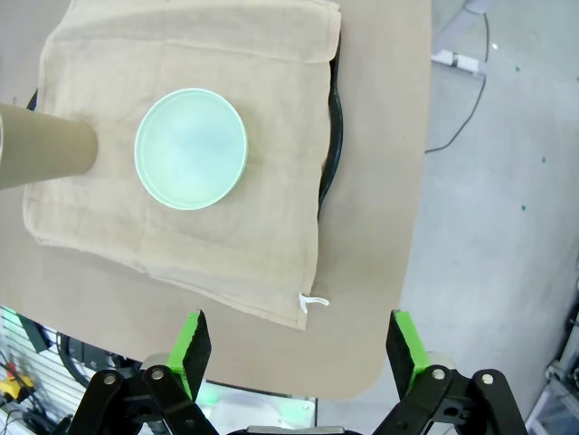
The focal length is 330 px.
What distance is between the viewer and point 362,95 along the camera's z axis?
32.0 cm

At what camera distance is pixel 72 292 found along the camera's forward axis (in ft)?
1.277

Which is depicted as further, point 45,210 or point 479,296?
point 479,296

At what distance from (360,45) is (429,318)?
4.054ft

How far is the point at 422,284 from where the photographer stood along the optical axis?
49.38 inches

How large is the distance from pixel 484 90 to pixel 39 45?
4.664 feet

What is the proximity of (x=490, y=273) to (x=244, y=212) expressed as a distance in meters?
1.272

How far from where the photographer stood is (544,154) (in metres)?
1.116

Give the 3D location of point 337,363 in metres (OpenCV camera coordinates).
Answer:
(0.053, 0.167, 0.370)

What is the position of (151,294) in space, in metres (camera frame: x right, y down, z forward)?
(-0.177, 0.086, 0.376)

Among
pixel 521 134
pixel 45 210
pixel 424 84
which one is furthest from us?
pixel 521 134

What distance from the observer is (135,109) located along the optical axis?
335 mm

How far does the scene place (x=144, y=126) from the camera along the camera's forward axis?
0.294 meters

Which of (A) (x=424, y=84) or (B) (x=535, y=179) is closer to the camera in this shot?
(A) (x=424, y=84)

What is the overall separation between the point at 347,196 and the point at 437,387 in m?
0.266

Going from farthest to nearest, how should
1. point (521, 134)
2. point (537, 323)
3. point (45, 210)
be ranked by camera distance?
point (537, 323), point (521, 134), point (45, 210)

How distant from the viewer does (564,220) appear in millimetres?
1149

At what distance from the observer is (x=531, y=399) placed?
1306 mm

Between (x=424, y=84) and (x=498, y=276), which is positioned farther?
(x=498, y=276)

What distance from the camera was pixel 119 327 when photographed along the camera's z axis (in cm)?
38.9

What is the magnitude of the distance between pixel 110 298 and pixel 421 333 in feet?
4.120

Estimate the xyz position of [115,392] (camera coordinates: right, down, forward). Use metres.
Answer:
(-0.053, 0.050, 0.079)

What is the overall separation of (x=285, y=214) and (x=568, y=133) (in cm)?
152.5
